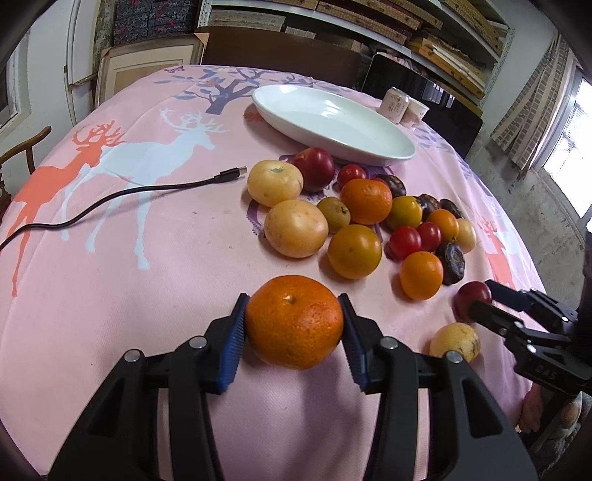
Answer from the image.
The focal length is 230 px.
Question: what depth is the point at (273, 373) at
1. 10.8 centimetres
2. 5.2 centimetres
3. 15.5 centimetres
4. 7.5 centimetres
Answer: 1.

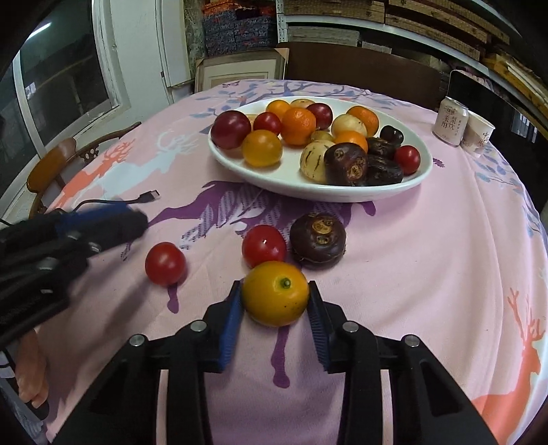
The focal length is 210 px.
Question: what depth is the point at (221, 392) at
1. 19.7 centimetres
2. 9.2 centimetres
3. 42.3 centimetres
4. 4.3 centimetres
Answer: 2.

